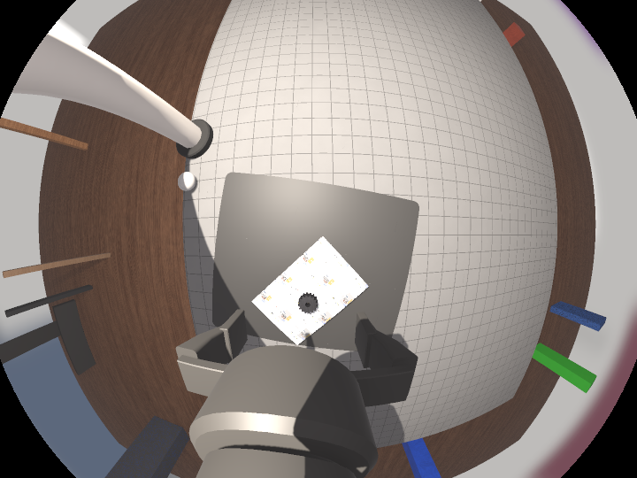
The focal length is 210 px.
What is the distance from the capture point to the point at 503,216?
0.394m

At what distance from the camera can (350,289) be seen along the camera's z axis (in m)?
0.388

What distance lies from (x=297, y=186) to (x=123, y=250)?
1724 mm

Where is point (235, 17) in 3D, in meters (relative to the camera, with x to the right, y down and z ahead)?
(-0.251, -0.674, 0.351)

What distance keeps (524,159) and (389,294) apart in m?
0.582

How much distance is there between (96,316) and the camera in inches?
48.11

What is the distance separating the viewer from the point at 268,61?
368 mm

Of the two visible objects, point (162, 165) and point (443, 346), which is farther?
point (162, 165)

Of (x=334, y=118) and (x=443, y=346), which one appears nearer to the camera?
(x=334, y=118)

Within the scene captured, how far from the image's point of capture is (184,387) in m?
1.259

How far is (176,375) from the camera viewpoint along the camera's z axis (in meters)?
1.251

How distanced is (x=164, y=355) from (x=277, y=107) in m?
1.922

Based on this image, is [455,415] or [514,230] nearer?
[514,230]

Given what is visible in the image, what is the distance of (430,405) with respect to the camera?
0.428 meters

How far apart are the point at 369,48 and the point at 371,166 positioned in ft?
1.105

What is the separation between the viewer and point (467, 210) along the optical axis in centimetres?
39.3

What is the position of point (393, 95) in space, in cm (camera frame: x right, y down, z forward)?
(16.6, -32.0, 37.5)
